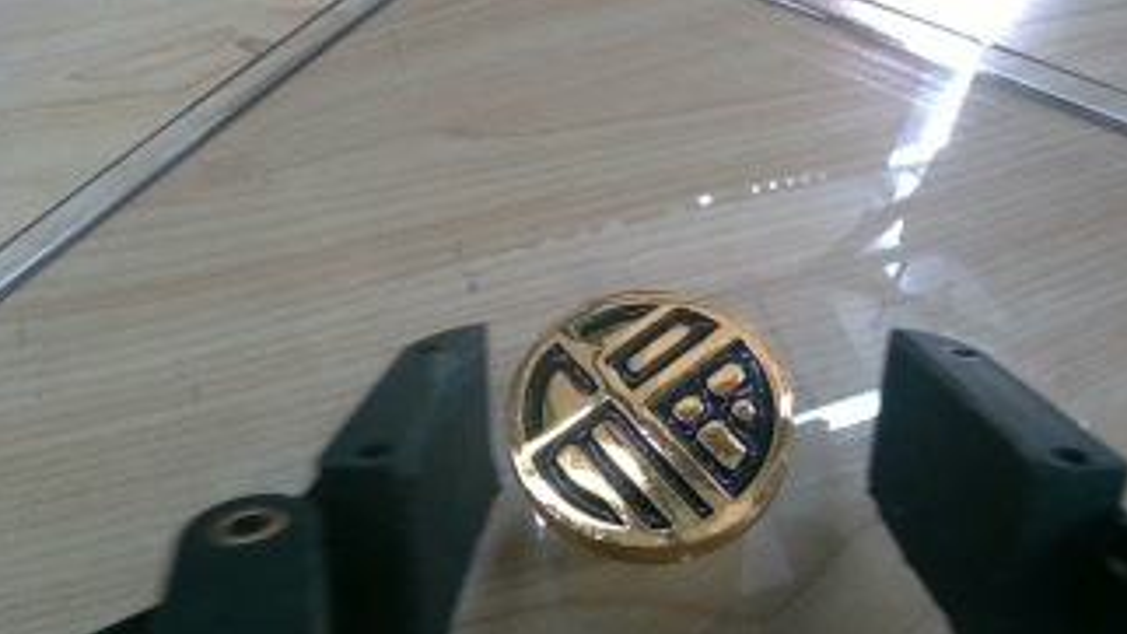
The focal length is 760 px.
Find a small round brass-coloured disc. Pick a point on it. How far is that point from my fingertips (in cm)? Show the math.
Where the fingertips would meet: at (681, 411), depth: about 11.4 cm
Small round brass-coloured disc: at (649, 401), depth: about 8.8 cm
Ahead = object depth - fingertip depth = 8.8 - 11.4 = -2.6 cm
Right of the fingertips: about -0.6 cm
Down from the fingertips: about -0.3 cm
Total distance = sqrt(ahead^2 + right^2 + down^2) = sqrt((-2.6)^2 + (-0.6)^2 + (-0.3)^2) = 2.7 cm
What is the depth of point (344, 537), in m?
0.069
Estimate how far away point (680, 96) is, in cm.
16.1
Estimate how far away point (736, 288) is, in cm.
13.5
